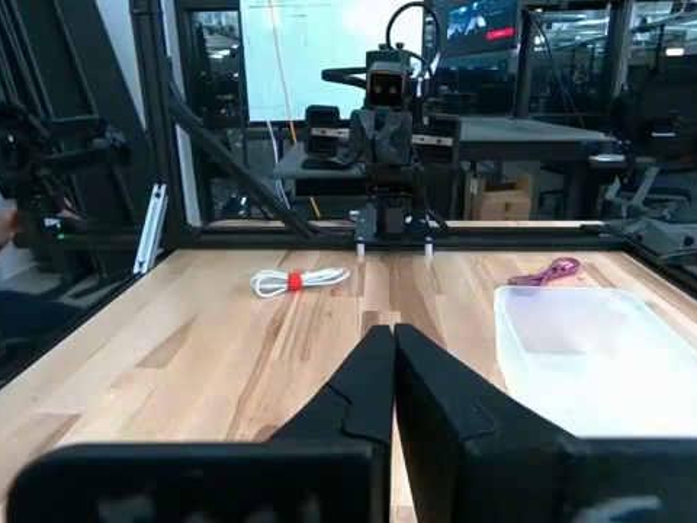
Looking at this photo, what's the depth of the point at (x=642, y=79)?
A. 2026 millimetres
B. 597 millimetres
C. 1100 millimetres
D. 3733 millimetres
A. 2026 millimetres
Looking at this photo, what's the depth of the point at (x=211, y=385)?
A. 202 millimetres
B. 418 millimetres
B. 418 millimetres
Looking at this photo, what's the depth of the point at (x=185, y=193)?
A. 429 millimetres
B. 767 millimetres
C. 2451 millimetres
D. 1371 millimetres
B. 767 millimetres
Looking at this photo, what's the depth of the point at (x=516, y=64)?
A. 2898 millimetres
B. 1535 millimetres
B. 1535 millimetres
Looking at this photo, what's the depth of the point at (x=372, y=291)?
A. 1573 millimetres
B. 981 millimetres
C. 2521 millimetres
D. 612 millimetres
D. 612 millimetres
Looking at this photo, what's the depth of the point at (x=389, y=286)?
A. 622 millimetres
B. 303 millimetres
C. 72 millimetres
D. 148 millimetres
A. 622 millimetres
